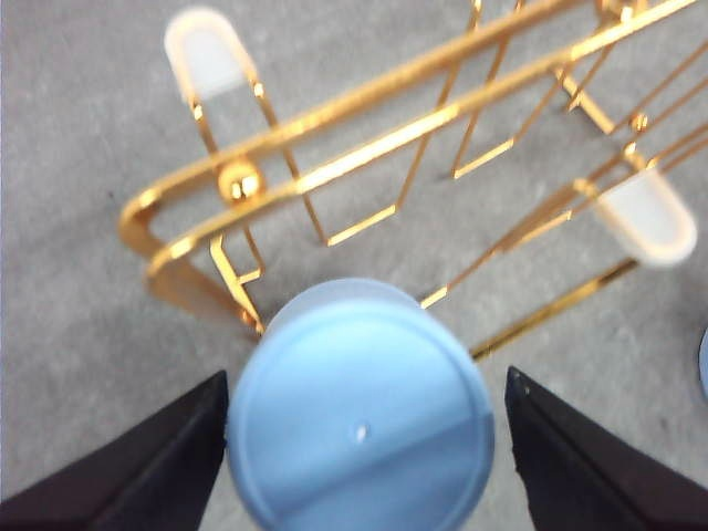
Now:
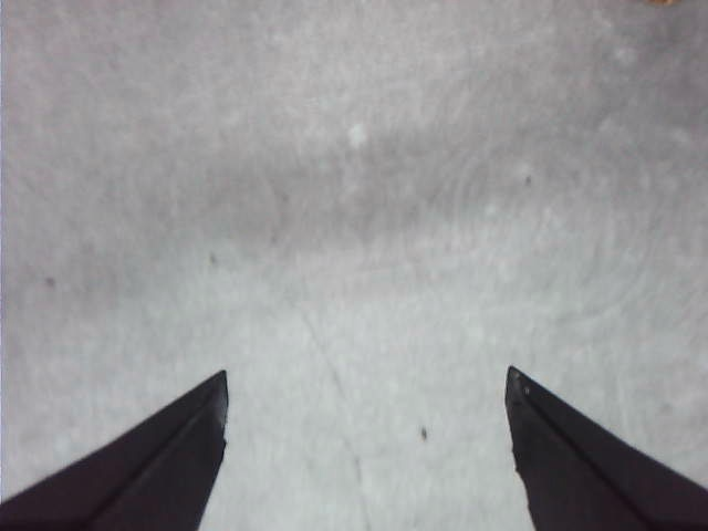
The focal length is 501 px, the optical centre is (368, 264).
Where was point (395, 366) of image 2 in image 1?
out of view
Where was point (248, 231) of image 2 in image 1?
out of view
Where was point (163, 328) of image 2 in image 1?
out of view
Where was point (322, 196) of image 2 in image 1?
out of view
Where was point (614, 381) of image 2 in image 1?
out of view
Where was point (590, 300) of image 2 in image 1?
out of view
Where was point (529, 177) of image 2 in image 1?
out of view
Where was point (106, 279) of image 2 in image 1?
out of view
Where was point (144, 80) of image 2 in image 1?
out of view
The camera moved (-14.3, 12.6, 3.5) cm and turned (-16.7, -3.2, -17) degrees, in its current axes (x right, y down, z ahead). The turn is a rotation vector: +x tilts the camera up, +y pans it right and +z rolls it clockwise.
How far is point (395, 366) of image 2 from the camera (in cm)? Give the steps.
Match in image 1: out of view, so can't triangulate
Estimated depth ≈ 23.3 cm
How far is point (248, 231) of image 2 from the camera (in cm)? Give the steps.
Match in image 1: out of view, so can't triangulate
Estimated depth ≈ 23.0 cm
